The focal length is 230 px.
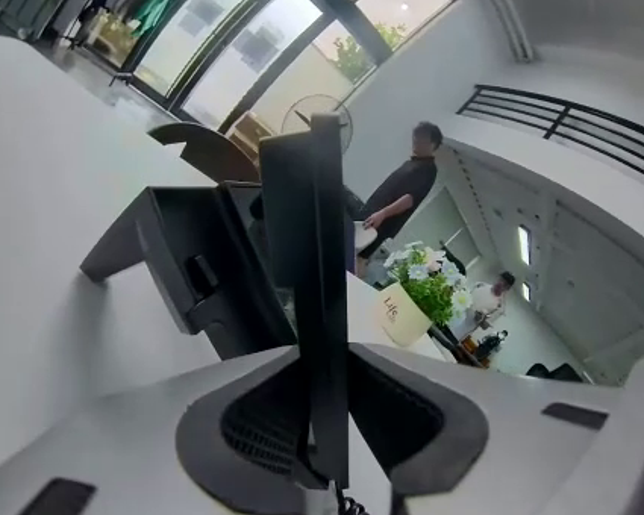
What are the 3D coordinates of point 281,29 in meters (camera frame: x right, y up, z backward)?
(-0.526, 2.782, -2.002)

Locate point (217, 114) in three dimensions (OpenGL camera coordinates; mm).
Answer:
(-1374, 1828, -2479)

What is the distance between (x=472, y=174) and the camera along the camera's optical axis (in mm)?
3354

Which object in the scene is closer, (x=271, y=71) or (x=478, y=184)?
(x=271, y=71)

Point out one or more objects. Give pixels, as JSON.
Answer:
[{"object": "handset", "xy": [306, 241]}]

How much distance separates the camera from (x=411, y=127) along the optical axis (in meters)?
2.985

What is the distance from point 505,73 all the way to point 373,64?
2376mm

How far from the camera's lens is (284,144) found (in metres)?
0.076

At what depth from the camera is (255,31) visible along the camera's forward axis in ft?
6.367

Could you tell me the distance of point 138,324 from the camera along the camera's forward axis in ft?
0.416

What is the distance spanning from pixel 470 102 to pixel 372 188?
220.7 cm

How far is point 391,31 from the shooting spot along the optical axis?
7.373ft

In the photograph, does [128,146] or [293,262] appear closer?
[293,262]

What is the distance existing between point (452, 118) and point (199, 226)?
380.9cm

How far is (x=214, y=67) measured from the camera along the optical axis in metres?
2.102

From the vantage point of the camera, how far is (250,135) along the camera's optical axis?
2389 millimetres

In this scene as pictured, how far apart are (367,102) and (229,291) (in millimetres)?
3382

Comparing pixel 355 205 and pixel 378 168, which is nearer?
pixel 355 205
